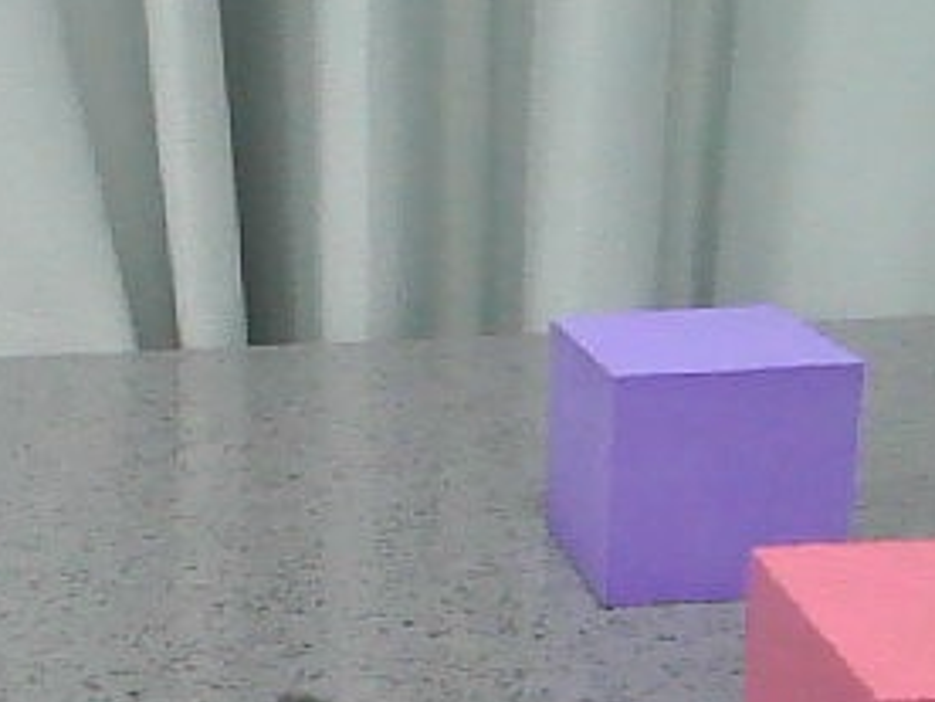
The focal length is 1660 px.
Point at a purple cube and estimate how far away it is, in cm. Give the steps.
Position in the image: (706, 425)
Opposite edges: (550, 456), (855, 456)
Span in the image = 855 - 550 = 305 px
Physical span ≈ 7.8 cm
Distance from the camera = focal length * physical span / span in the image = 1660 * 7.8 / 305 = 42.5 cm
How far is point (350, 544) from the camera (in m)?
0.454
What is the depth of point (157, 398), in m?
0.597
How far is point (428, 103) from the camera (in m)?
0.652
